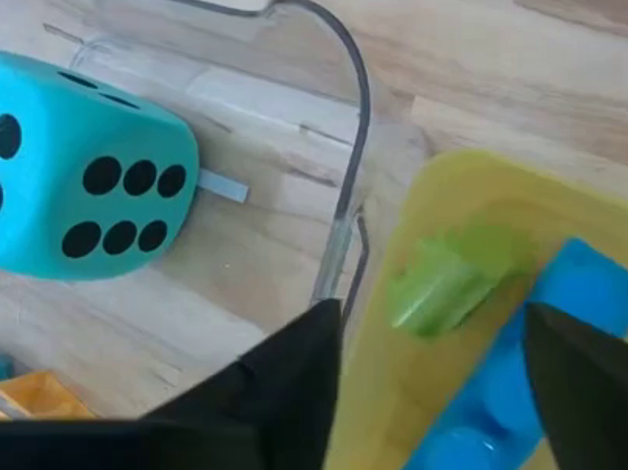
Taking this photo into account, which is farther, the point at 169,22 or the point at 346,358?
the point at 169,22

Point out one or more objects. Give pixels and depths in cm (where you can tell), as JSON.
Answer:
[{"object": "green brick", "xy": [446, 284]}, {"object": "blue brick", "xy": [511, 388], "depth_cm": 14.7}]

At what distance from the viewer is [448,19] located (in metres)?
0.212

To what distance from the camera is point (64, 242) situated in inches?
8.67

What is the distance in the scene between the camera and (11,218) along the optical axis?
21.0 centimetres

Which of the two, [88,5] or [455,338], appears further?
[88,5]

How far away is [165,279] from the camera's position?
0.942ft

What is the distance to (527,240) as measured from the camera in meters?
0.198

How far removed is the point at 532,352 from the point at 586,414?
0.024 m

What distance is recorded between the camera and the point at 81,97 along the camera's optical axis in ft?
0.691

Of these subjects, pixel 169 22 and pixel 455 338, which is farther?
pixel 169 22

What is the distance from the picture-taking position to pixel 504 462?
150mm

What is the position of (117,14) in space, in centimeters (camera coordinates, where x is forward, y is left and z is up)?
(30.0, 10.8, 12.3)

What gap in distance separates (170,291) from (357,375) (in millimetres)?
114

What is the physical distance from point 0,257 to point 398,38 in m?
0.186

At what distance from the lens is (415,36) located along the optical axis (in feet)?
0.718

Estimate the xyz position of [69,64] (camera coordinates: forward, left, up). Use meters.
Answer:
(0.319, 0.141, 0.100)

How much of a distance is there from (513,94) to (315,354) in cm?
16.1
